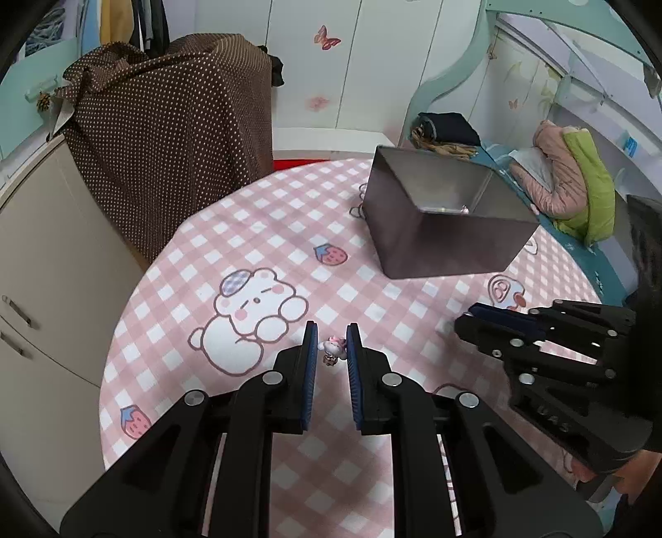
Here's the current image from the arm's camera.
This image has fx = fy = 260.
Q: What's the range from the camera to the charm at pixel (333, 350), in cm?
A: about 12.4 cm
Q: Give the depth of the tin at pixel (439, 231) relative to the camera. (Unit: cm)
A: about 15.8 cm
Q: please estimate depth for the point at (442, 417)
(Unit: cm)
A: about 6.5 cm
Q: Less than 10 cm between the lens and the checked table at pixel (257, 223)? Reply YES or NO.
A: NO
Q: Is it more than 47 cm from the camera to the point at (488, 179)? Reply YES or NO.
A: NO
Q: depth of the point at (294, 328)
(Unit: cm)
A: about 15.9 cm
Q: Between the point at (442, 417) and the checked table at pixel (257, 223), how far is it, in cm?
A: about 20.2 cm
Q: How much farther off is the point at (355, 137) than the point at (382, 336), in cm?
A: about 98.2 cm
